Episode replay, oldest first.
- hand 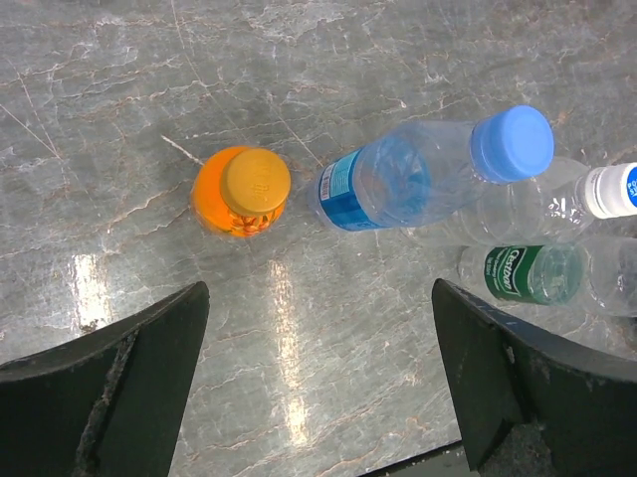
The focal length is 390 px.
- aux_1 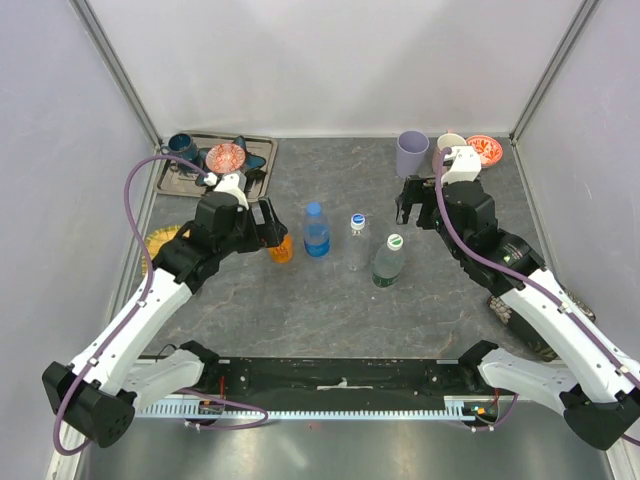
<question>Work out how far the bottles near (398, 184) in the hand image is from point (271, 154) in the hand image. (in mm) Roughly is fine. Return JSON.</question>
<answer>{"value_mm": 77}</answer>
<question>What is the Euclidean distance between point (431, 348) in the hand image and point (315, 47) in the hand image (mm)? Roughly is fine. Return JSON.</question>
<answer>{"value_mm": 328}</answer>
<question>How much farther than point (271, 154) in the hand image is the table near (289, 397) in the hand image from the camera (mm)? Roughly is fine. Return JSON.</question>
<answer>{"value_mm": 124}</answer>
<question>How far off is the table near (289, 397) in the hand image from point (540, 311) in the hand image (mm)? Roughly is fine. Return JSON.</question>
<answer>{"value_mm": 332}</answer>
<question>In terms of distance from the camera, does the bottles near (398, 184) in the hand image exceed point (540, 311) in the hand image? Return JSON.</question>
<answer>{"value": false}</answer>
